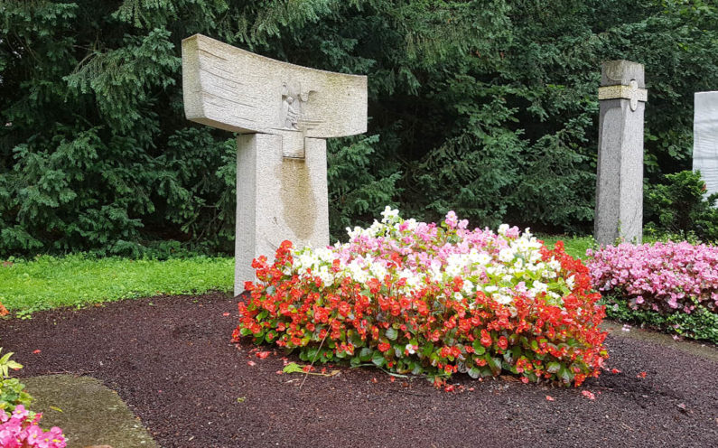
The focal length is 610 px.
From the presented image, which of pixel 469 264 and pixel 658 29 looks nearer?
pixel 469 264

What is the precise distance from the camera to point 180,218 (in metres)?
8.73

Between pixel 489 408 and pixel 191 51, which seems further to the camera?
pixel 191 51

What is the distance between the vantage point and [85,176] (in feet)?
26.5

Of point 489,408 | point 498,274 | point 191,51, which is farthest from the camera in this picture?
point 191,51

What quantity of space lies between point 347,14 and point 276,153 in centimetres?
543

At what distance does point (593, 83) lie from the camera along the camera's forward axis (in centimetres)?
1142

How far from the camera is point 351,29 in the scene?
957 cm

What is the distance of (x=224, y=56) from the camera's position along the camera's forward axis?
4.66m

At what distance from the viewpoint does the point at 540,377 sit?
337 centimetres

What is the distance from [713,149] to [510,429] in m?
7.18

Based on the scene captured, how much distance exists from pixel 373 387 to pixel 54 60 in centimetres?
645

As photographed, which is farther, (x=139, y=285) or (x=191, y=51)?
(x=139, y=285)

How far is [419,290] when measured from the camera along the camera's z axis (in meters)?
3.32

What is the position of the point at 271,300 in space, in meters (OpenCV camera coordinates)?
(-0.53, 0.47, 3.71)

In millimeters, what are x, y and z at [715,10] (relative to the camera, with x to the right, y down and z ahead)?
(7398, -4429, 12594)

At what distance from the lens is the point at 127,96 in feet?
24.3

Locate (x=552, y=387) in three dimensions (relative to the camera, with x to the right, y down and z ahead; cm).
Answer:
(104, 88, 328)

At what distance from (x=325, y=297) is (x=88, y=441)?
4.84 ft

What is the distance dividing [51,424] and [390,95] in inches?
329

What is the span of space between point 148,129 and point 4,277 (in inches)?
116

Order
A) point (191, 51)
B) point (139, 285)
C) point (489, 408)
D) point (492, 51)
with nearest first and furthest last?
1. point (489, 408)
2. point (191, 51)
3. point (139, 285)
4. point (492, 51)

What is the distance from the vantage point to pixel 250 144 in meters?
5.02
